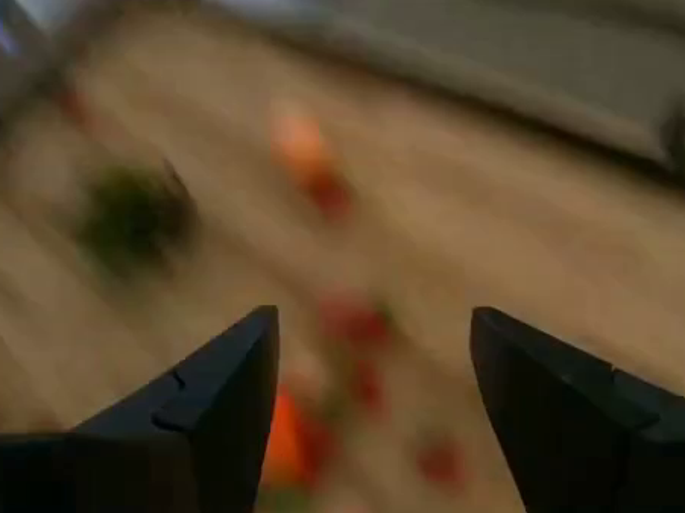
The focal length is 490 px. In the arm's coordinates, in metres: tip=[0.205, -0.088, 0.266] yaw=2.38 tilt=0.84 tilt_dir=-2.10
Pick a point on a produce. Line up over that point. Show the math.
Produce: at (298, 434)
Spot straight below the gripper: (455, 435)
Offset right in the picture ≈ -0.117 m
Offset up in the picture ≈ 0.003 m
Picture right, in the arm's axes = (cos(yaw), sin(yaw)) = (cos(2.38), sin(2.38)) = (-0.724, 0.690)
Picture up, in the arm's axes = (-sin(yaw), cos(yaw)) = (-0.690, -0.724)
Move = offset right × picture right + offset up × picture up = -0.117 × (-0.724, 0.690) + 0.003 × (-0.690, -0.724) = (0.083, -0.083) m
New position = tip + move = (0.205, -0.088) + (0.083, -0.083) = (0.288, -0.171) m
Length of the move = √(0.083² + (-0.083)²) = 0.117 m
Lined up before the move (within 0.02 m)? 0.117 ≥ 0.02, so no
